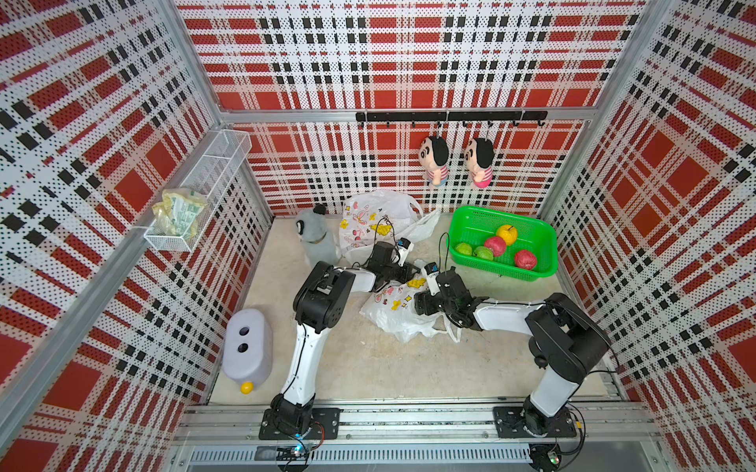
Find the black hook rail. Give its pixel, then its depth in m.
(514, 117), 0.903 m
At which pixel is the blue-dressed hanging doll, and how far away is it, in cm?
(434, 152), 92.5 cm
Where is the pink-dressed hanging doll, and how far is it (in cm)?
(479, 154), 94.0 cm
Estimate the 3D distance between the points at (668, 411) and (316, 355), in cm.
86.6
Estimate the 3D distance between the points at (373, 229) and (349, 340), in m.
0.44
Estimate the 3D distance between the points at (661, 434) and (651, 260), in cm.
44.0
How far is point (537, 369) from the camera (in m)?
0.84
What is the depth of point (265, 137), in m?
0.99
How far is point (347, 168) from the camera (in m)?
1.10
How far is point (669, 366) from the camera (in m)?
0.71
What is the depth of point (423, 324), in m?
0.84
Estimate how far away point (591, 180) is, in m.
0.98
